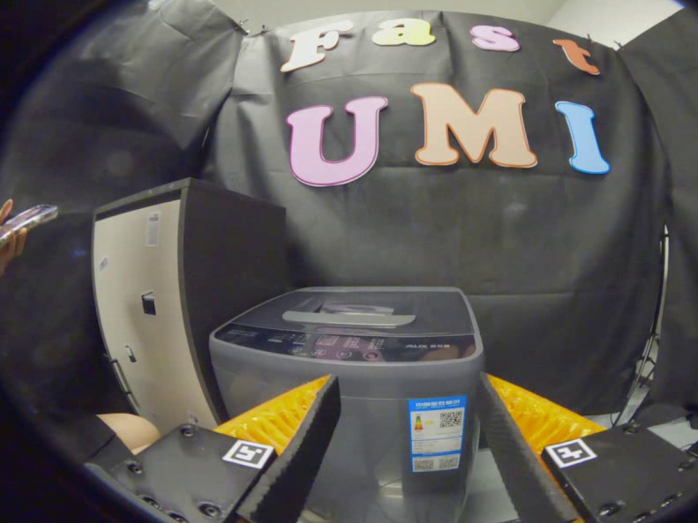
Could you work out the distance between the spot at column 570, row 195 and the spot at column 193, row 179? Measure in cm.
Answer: 85.2 cm
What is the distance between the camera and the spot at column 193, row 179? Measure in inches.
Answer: 14.0 in
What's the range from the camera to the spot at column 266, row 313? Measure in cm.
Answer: 46.9 cm
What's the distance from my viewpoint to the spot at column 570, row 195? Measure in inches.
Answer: 23.5 in
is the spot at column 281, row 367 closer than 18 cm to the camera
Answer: nope
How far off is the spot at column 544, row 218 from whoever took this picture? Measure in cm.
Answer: 62.0 cm
